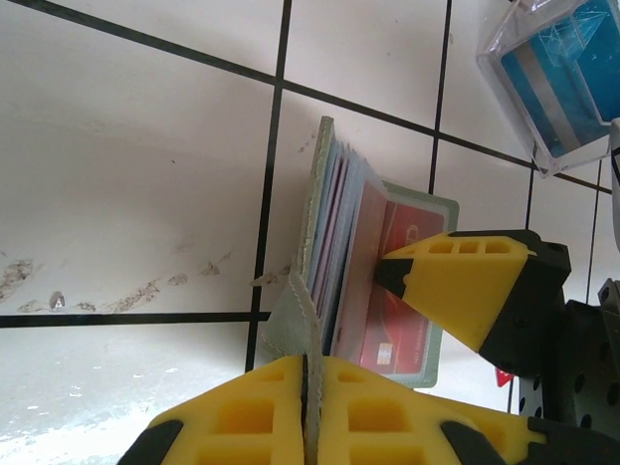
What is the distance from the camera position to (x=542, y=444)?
0.303ft

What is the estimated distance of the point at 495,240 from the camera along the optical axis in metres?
0.170

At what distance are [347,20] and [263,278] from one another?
4.97 inches

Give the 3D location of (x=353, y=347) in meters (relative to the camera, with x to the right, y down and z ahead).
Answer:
(0.020, 0.053, 0.181)

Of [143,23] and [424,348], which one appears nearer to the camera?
[143,23]

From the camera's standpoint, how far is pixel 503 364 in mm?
183

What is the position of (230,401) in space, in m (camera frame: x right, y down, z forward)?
(-0.014, 0.030, 0.070)

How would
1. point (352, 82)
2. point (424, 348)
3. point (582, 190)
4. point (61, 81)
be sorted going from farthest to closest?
point (582, 190) → point (424, 348) → point (352, 82) → point (61, 81)

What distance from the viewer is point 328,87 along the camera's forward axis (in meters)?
0.181

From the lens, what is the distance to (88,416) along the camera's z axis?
5.30 inches

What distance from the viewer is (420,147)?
0.702 feet

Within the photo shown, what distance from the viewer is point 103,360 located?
0.447ft

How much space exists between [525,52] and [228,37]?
17.5 centimetres

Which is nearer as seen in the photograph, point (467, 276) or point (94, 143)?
point (94, 143)

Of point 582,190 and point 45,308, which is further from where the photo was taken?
point 582,190

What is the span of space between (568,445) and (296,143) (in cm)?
13.7

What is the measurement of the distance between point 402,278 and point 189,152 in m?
0.108

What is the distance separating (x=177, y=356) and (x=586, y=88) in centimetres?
26.4

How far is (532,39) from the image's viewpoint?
222mm

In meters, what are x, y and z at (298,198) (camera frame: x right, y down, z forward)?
(-0.005, -0.015, 0.175)

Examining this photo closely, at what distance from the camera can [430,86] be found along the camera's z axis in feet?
0.708

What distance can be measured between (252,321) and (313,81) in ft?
0.358

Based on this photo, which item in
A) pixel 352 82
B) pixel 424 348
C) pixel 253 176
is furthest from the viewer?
pixel 424 348
